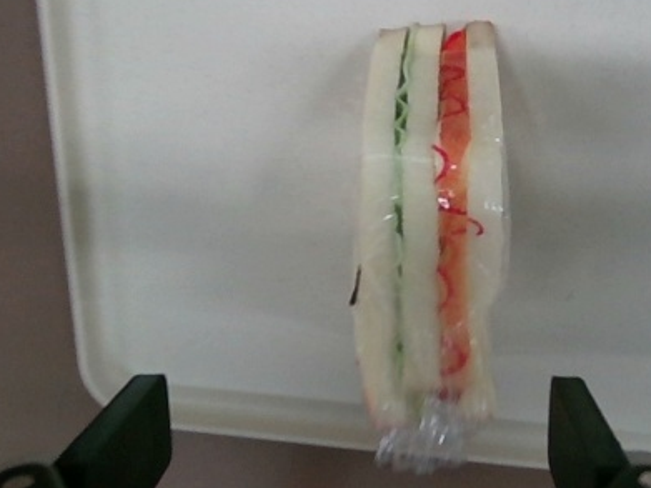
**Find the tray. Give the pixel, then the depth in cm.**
x=207, y=19, 26 centimetres

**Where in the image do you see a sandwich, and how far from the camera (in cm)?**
x=430, y=229, 21 centimetres

